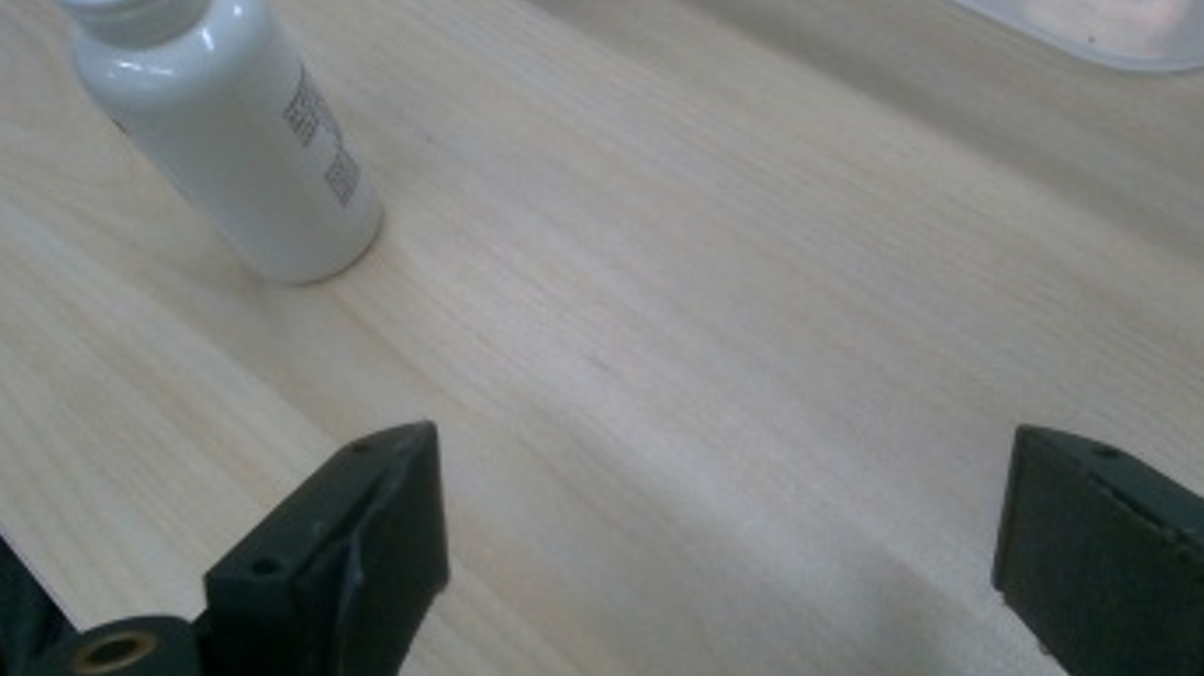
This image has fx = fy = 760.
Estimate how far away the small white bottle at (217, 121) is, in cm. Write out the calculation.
Real size: about 2.8 cm
Endpoints: (154, 160), (304, 70)
Apparent size = sqrt((304 - 154)^2 + (160 - 70)^2) = 175 px
Distance from the camera = focal length * real size / apparent size = 760 * 2.8 / 175 = 12.2 cm
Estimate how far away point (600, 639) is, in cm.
12.3
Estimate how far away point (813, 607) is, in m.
0.124
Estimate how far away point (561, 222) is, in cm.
15.9
